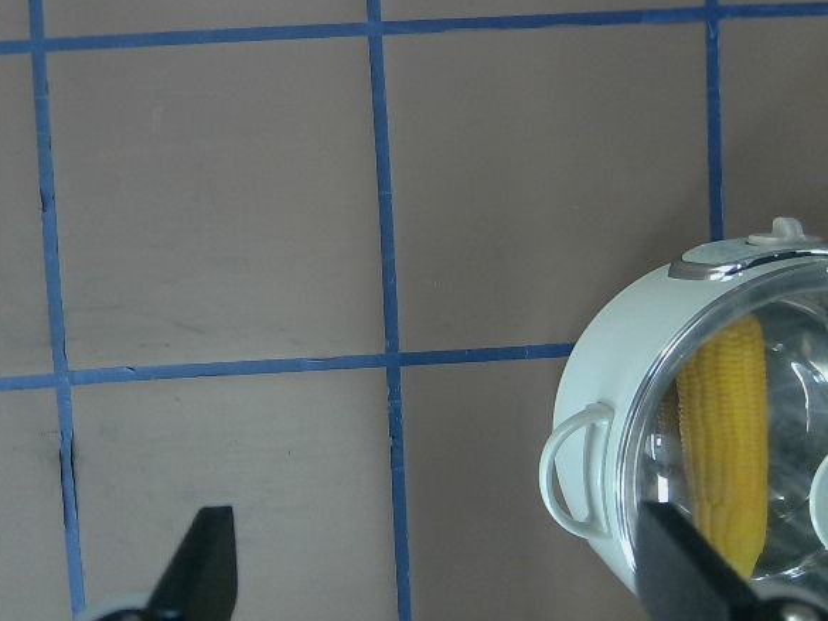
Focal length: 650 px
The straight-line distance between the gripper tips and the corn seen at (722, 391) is 30 cm.
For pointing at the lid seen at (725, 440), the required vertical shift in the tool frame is down.
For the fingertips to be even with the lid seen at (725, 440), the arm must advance 23 cm.
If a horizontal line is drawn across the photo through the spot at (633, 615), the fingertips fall above it.
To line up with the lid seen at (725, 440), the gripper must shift right.
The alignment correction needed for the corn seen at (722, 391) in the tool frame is 19 cm to the right and 3 cm down.
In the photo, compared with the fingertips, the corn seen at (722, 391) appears higher.
